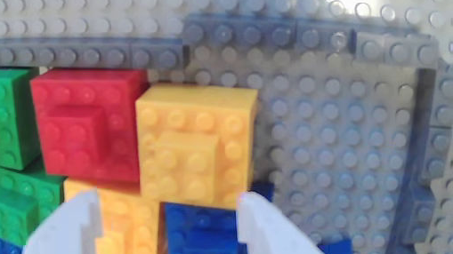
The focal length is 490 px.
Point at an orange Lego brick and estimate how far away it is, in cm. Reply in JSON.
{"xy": [195, 129], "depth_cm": 13.8}
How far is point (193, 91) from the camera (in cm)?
15.1
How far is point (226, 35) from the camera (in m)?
0.14
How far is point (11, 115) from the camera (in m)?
0.15
